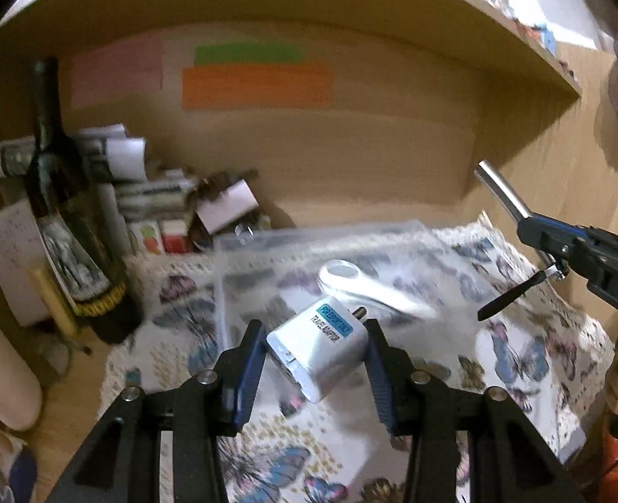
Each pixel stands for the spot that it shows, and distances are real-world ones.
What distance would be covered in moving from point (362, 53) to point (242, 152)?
231 millimetres

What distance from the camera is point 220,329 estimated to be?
17.1 cm

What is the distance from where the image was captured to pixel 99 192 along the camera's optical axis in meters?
0.192

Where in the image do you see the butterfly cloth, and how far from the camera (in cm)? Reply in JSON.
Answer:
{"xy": [527, 348], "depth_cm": 23.3}

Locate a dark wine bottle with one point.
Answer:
(72, 239)

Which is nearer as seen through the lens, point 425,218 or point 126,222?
point 126,222

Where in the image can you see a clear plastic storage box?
(271,257)

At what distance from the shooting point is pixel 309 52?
28.9 centimetres

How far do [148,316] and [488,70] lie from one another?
2.083 feet

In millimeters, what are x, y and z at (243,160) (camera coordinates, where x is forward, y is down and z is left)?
(355, -129, 93)

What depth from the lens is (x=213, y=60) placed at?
264mm

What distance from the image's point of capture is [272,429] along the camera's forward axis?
0.570 feet

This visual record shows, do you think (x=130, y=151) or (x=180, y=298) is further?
(x=180, y=298)

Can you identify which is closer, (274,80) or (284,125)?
(274,80)

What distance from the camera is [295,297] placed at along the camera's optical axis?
30.7 centimetres

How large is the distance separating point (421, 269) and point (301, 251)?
6.94 inches

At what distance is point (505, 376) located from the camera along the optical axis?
210 millimetres

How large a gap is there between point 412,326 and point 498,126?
1.332 ft

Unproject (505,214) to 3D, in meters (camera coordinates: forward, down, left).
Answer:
(0.388, -0.072, -0.361)

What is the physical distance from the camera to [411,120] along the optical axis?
38.2cm
